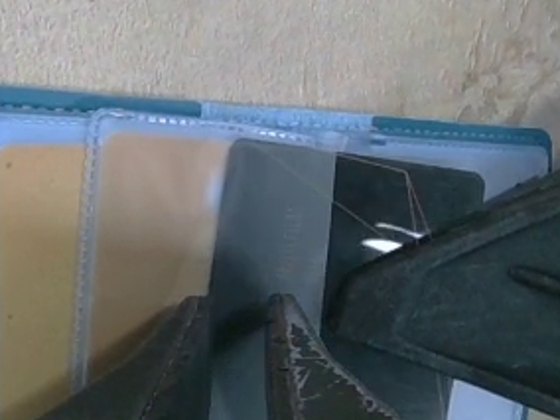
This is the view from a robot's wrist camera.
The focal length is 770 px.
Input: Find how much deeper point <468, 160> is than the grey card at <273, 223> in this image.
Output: 0.035 m.
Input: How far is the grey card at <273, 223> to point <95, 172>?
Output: 0.038 m.
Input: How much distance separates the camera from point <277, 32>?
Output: 0.162 m.
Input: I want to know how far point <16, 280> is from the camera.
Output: 0.140 m.
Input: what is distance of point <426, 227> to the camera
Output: 0.178 m.
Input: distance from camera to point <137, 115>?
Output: 0.148 m.
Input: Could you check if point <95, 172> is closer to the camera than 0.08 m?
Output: No.
